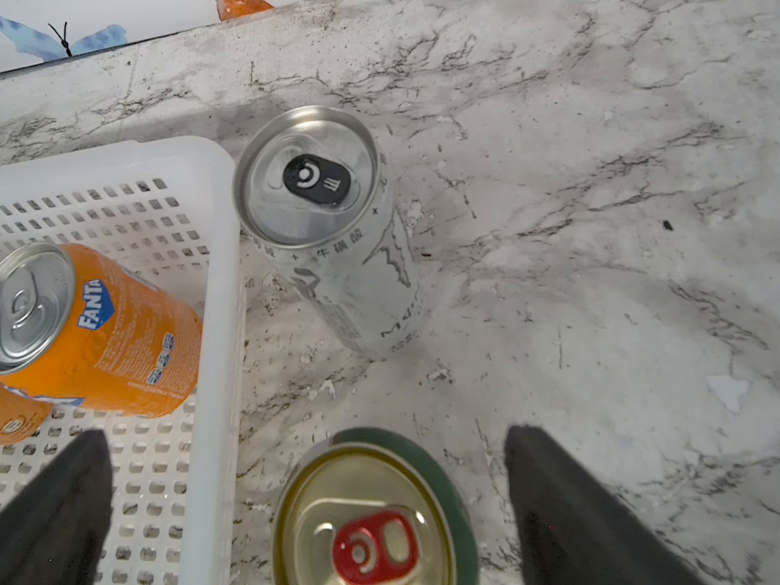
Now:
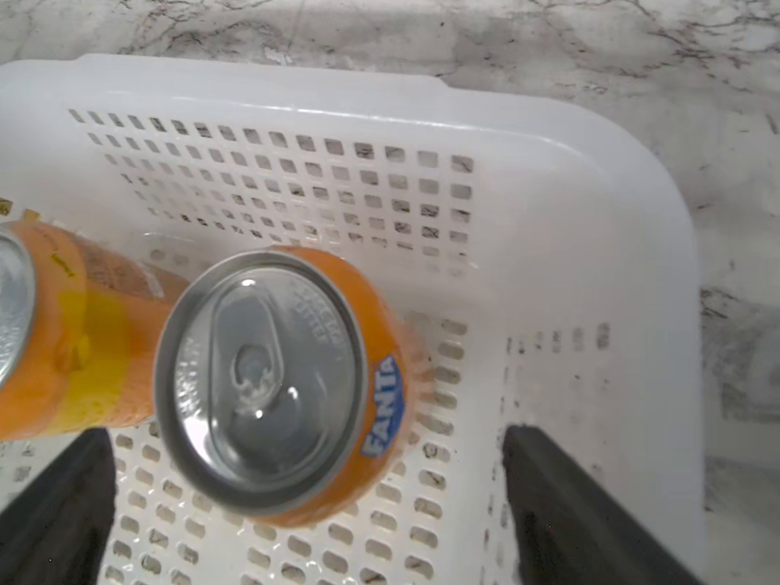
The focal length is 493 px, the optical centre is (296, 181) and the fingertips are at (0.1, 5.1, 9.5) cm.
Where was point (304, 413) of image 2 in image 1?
[45, 315]
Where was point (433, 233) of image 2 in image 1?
[180, 237]
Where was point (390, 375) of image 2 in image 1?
[97, 287]
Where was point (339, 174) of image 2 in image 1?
[108, 213]
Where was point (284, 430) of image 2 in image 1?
[35, 327]
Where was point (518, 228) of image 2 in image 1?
[214, 213]
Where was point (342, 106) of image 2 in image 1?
[86, 168]
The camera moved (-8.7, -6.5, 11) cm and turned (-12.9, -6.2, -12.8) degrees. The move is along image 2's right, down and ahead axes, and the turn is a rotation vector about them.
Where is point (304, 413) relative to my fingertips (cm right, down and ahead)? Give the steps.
Match in image 1: (45, 315)
Lens distortion: small
Corrected for the turn = (45, 315) rotated by (12.9, 6.2, 12.8) degrees = (104, 150)
Parallax in y = 150 - 413 = -263 px
Pixels from centre = 150 - 181 = -31 px
Depth = (focal length * move down - pixels from centre * move ahead) / parallax = (493 * (-6.5) - (-31) * 11) / (-263) = (-3204.5 - (-341)) / (-263) = -2863.5 / (-263) = 10.9 cm
Right of the camera: about 0.2 cm
Down from the camera: about 4.8 cm
Offset = (right, down, depth) - fingertips = (0.2, 4.8, 10.9) - (0.1, 5.1, 9.5) = (0.1, -0.3, 1.4) cm
If I closed now, would that point be between the fingertips? maybe
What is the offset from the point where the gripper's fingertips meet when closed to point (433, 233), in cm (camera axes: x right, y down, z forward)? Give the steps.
Match in image 1: (180, 237)
Lens distortion: small
Corrected for the turn = (180, 237) rotated by (12.9, 6.2, 12.8) degrees = (237, 105)
Parallax in x = 237 - 433 = -196 px
Pixels from centre = 237 - 296 = -59 px
Depth = (focal length * move right - pixels from centre * move ahead) / parallax = (493 * (-8.7) - (-59) * 11) / (-196) = (-4289.1 - (-649)) / (-196) = -3640.1 / (-196) = 18.6 cm
Right of the camera: about 5.2 cm
Down from the camera: about 1.8 cm
Offset = (right, down, depth) - fingertips = (5.2, 1.8, 18.6) - (0.1, 5.1, 9.5) = (5.1, -3.3, 9.1) cm
If I closed now, would that point be between the fingertips? no
